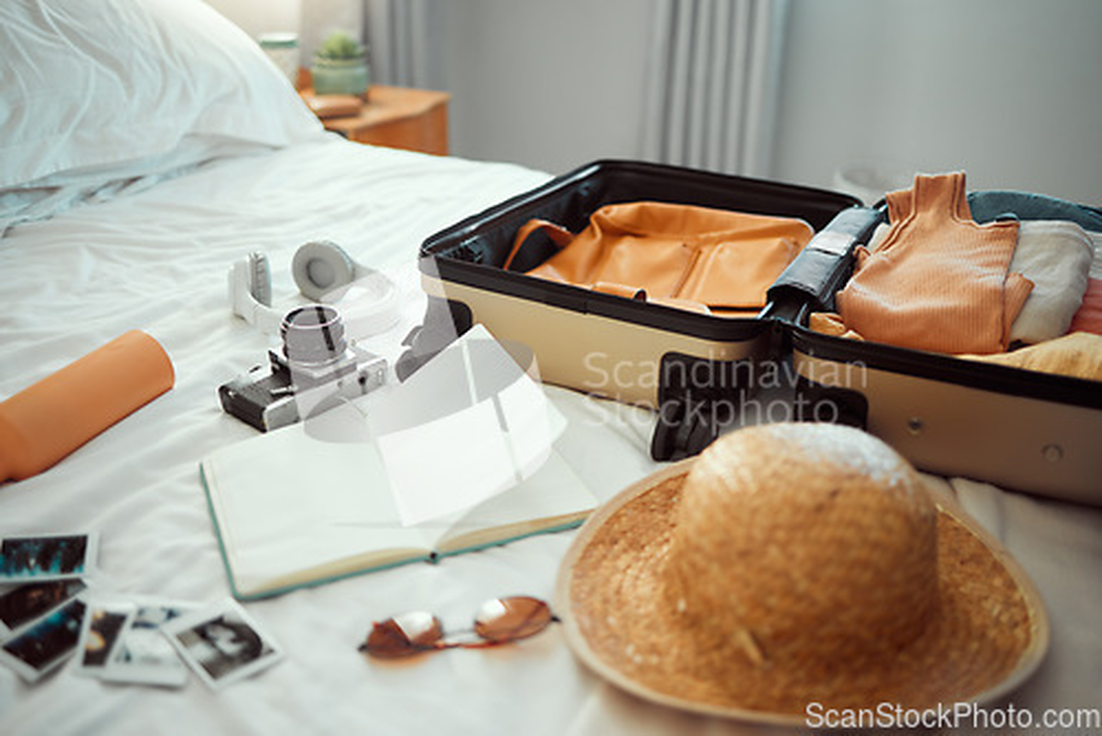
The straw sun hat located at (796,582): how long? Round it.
12in.
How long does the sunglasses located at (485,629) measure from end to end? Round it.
5in.
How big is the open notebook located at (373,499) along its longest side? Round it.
11in.
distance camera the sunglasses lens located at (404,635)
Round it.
35in.
